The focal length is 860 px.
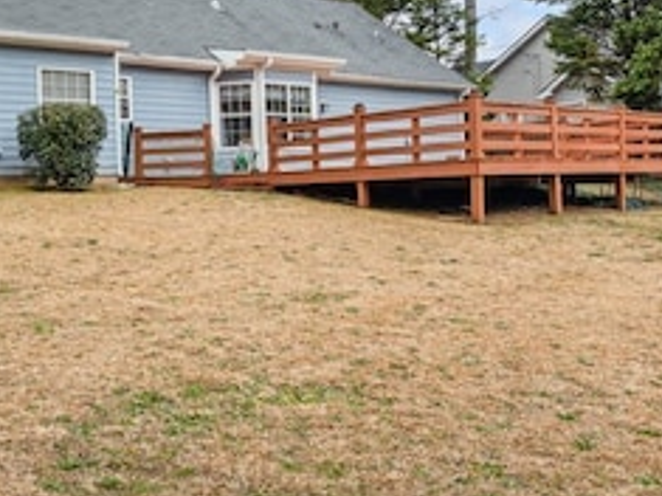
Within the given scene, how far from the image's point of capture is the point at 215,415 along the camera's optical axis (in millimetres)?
4850

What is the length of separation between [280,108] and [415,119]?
5.26 m

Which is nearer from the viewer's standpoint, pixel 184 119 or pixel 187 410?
pixel 187 410

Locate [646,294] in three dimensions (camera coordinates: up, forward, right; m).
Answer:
(-0.41, 9.31, 2.95)

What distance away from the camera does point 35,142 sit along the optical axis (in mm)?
13264

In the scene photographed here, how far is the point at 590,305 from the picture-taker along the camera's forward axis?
853 cm

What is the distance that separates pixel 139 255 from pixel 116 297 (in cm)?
186

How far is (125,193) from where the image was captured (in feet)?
45.9

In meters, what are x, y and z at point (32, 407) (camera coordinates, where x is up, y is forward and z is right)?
(-0.91, 4.73, -1.71)

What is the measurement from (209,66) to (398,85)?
6.26 metres

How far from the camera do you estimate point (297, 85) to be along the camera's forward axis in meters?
19.2

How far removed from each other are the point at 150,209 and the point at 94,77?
437cm

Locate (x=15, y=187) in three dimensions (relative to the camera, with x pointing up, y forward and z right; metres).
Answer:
(1.00, 13.73, -5.32)

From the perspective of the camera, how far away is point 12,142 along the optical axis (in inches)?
551

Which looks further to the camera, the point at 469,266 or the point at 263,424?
the point at 469,266

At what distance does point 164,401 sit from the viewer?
197 inches

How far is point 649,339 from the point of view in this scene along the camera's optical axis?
7397 millimetres

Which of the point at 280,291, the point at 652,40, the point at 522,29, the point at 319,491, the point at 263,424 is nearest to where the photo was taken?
the point at 319,491

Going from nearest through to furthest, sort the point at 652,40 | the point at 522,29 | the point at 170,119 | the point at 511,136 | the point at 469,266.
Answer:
the point at 469,266
the point at 511,136
the point at 170,119
the point at 652,40
the point at 522,29

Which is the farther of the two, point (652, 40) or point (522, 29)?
point (522, 29)

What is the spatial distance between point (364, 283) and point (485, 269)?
188 cm

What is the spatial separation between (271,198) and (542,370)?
8776 millimetres

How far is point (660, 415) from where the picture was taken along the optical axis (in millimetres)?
5526
